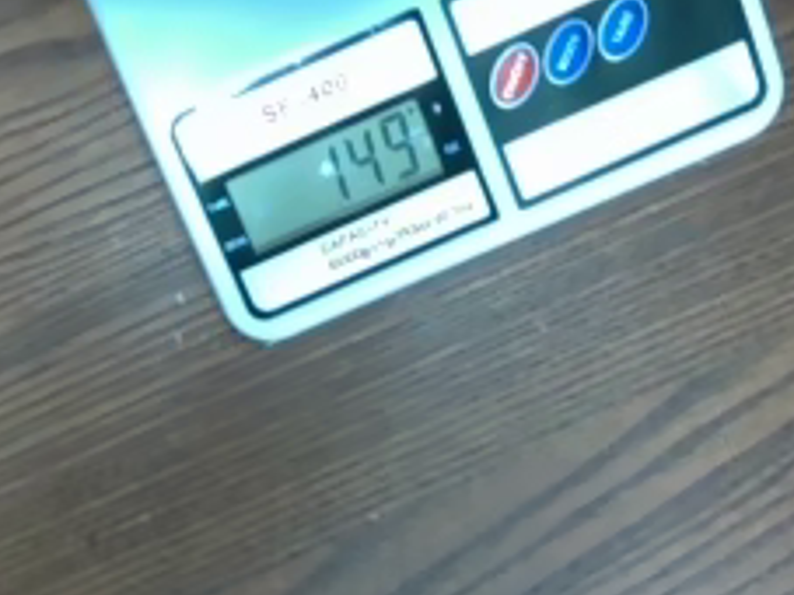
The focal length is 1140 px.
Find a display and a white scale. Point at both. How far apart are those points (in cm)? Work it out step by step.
Display: at (369, 159), depth ≈ 28.9 cm
White scale: at (431, 64), depth ≈ 28.2 cm
Difference across the image ≈ 2.7 cm
Depth difference = 28.9 - 28.2 = 0.7 cm
Total distance = sqrt(difference across the image^2 + depth difference^2) = sqrt(2.7^2 + 0.7^2) = 2.8 cm
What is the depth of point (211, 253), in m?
0.29
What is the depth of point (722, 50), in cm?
28.2
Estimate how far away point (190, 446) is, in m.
0.32
